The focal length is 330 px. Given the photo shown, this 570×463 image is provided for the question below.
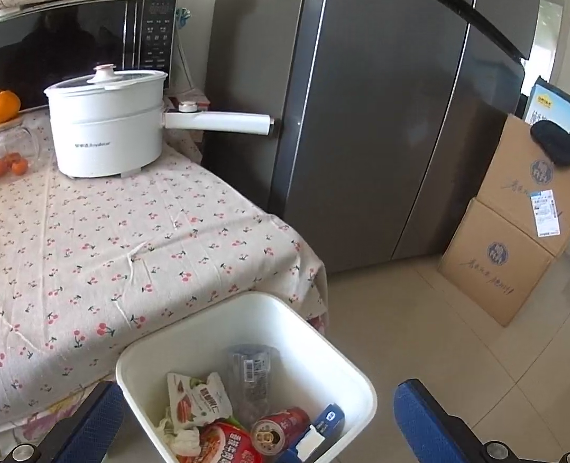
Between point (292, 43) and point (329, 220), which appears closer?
point (292, 43)

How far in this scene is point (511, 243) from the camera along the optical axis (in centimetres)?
82.0

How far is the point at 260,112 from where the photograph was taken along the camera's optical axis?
68.5cm

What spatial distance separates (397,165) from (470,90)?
0.331 meters

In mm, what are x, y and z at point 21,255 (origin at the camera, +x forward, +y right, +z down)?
(326, -343, 15)

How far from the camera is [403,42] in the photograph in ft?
1.801

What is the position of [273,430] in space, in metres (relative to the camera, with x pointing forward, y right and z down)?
(0.343, -0.011, 0.240)

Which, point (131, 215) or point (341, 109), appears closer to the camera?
point (131, 215)

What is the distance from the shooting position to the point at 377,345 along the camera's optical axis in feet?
2.350

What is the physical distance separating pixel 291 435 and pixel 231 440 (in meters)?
0.076

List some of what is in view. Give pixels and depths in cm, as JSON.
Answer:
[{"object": "red-lidded noodle bowl", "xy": [229, 462], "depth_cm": 30.5}, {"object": "white bin", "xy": [356, 396], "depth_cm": 33.1}, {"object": "fridge", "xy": [391, 93], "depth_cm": 60.9}, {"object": "blue carton", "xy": [322, 428], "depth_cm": 32.3}, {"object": "white electric pot", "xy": [107, 121], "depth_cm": 45.7}, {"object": "snack packet", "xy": [198, 396], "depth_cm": 37.1}]

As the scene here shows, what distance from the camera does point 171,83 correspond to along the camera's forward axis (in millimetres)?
738

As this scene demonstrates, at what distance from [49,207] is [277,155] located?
43.5 cm

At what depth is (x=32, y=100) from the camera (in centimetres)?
53.1

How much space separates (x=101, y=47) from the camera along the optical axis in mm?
561

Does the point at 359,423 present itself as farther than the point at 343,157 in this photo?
No

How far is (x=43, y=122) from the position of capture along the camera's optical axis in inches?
23.10

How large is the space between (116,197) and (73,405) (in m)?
0.326
